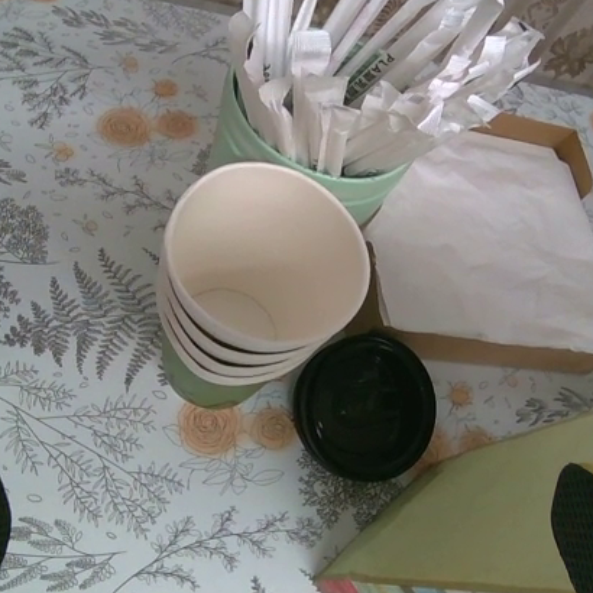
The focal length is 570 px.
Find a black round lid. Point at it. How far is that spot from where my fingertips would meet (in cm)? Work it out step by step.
Where the fingertips would meet: at (280, 492), depth ≈ 9.4 cm
Black round lid: at (362, 394), depth ≈ 36.4 cm
Forward = object depth - fingertip depth = 36.4 - 9.4 = 27.0 cm
Right of the fingertips ≈ 5.8 cm
Down from the fingertips ≈ 3.5 cm
Total distance = √(forward² + right² + down²) = √(27.0² + 5.8² + 3.5²) = 27.8 cm
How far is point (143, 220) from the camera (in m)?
0.407
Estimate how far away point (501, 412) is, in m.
0.410
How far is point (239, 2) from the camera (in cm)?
55.9
